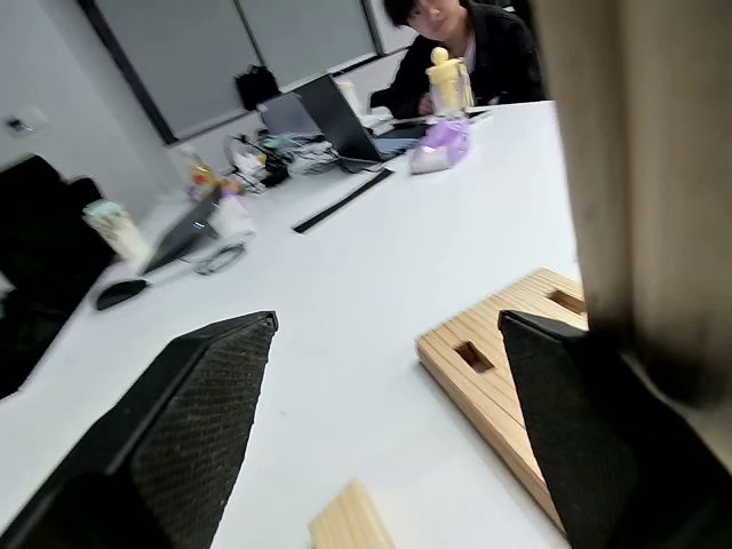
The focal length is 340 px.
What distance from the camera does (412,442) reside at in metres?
0.24

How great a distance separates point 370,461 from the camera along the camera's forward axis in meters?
0.24

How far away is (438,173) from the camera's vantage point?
0.67m

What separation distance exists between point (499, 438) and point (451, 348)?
0.08 meters

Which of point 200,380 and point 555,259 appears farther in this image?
point 555,259

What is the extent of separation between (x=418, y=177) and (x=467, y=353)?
1.678 ft

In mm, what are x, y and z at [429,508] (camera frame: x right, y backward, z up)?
(30, -198, -121)

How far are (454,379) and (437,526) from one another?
86 mm

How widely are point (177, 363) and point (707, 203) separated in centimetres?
8.9

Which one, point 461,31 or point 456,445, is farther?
point 461,31

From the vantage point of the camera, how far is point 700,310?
0.05m

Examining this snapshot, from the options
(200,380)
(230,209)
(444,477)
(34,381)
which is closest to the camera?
(200,380)

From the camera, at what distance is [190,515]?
60mm

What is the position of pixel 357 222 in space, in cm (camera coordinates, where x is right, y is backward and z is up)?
(-3.5, -60.8, 13.1)

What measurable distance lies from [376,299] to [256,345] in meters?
0.31

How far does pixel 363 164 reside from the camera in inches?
36.09

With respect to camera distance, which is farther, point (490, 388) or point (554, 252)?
point (554, 252)

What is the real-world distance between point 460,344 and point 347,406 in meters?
0.10

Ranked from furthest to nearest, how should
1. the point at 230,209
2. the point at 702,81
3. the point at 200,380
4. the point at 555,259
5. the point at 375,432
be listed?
the point at 230,209
the point at 555,259
the point at 375,432
the point at 200,380
the point at 702,81

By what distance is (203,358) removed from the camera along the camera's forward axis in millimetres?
66

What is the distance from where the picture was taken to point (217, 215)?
0.87 meters

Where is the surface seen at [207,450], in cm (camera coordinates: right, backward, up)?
(-3.2, -6.6, -2.9)

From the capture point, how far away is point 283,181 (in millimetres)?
1106
